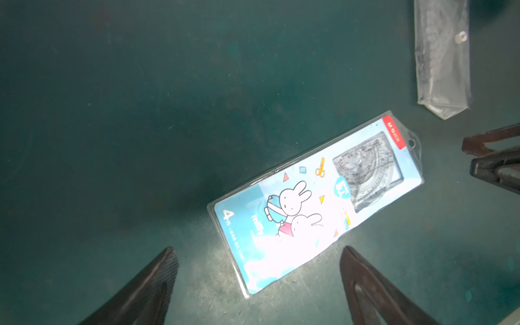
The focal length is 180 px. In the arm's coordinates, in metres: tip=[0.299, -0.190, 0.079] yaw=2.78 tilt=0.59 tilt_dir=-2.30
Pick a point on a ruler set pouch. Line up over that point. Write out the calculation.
Ruler set pouch: pixel (289, 212)
Spot straight below the gripper: (239, 224)
Gap right in the image ~ 0.047 m
Gap up in the image ~ 0.007 m
Image right, in the arm's axes = (cos(yaw), sin(yaw)) = (cos(2.78), sin(2.78)) = (-0.935, 0.354)
Image up, in the arm's axes = (-sin(yaw), cos(yaw)) = (-0.354, -0.935)
Move = gap right * image right + gap up * image up = 0.047 * (-0.935, 0.354) + 0.007 * (-0.354, -0.935) = (-0.046, 0.010) m
Goal = tip + move = (0.299, -0.190) + (-0.046, 0.010) = (0.253, -0.180) m
Length of the move = sqrt((-0.046)**2 + 0.010**2) = 0.047 m
Lined up already (within 0.02 m)? 0.047 >= 0.02, so no
